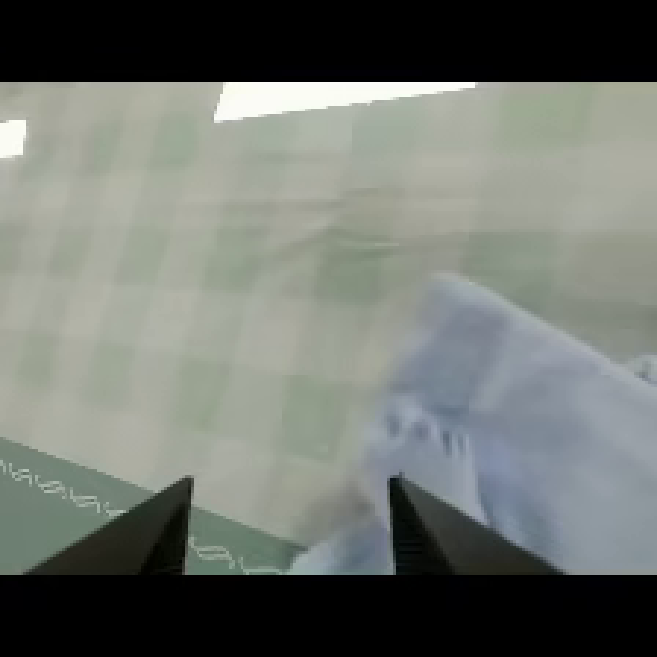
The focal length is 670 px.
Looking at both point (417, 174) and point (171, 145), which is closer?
point (417, 174)

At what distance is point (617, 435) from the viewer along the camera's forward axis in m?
0.232

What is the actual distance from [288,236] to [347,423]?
0.358 feet

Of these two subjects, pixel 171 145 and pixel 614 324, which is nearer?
pixel 614 324

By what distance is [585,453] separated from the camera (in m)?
0.237

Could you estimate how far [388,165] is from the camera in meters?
0.322

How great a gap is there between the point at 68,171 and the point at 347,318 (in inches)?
11.31

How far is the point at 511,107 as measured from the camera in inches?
11.43

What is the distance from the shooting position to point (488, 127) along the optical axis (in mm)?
295

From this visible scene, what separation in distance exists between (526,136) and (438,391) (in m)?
0.113

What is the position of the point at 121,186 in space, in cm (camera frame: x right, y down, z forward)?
(-11.0, -12.1, 45.3)

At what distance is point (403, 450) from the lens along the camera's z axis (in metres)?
0.281

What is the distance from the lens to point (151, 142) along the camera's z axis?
444 mm

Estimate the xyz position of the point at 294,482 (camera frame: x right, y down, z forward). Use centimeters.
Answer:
(0.4, 5.4, 31.0)

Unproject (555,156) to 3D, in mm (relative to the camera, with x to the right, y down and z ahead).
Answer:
(109, -84, 272)

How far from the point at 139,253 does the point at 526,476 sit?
10.83 inches

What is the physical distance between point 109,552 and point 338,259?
0.216 m

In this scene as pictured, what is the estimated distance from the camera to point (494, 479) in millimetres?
255

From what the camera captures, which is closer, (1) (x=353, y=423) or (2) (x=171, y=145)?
(1) (x=353, y=423)

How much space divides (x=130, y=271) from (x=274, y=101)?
5.33 inches

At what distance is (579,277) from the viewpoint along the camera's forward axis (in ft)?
0.834
